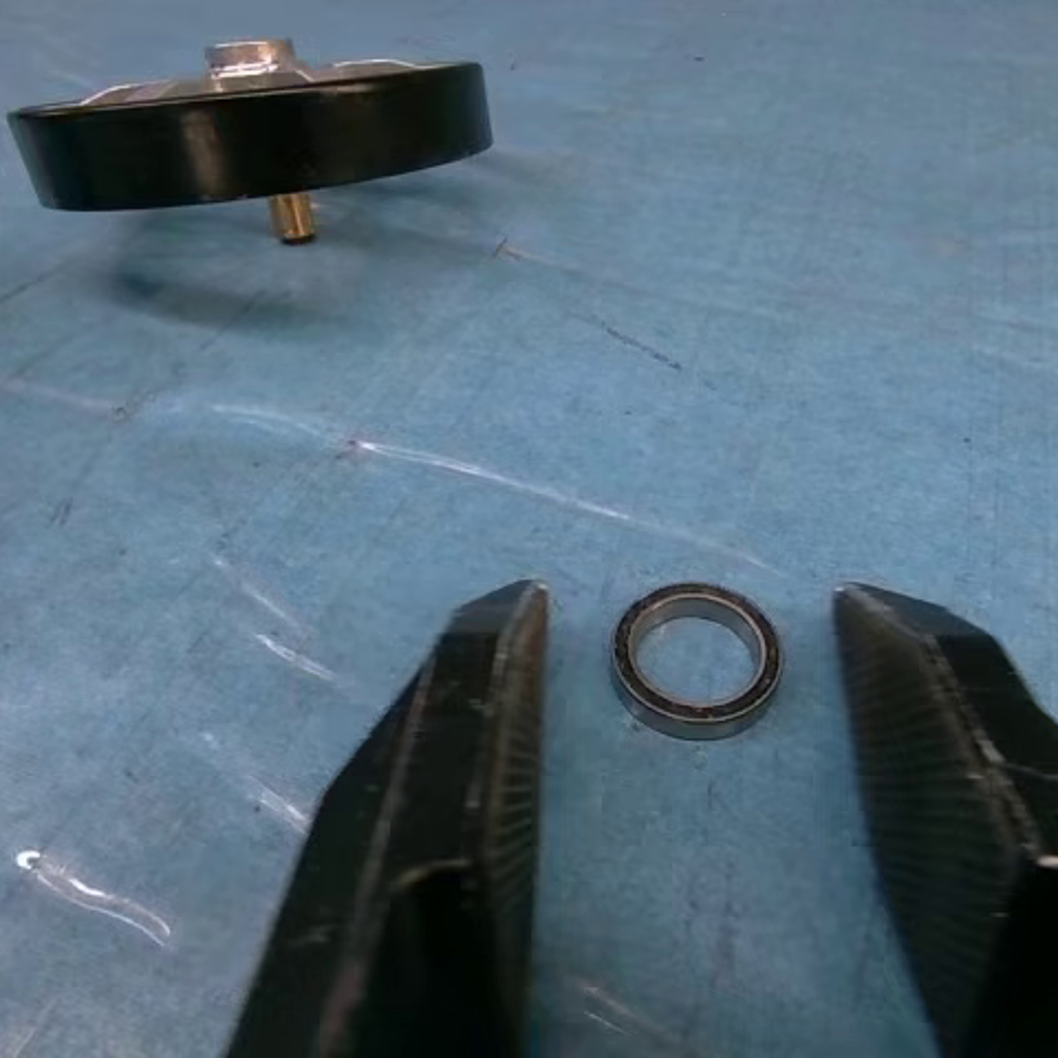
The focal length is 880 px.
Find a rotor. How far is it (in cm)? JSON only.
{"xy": [252, 131], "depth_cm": 13.7}
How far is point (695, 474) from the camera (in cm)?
13.0
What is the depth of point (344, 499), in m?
0.128
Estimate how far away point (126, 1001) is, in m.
0.082
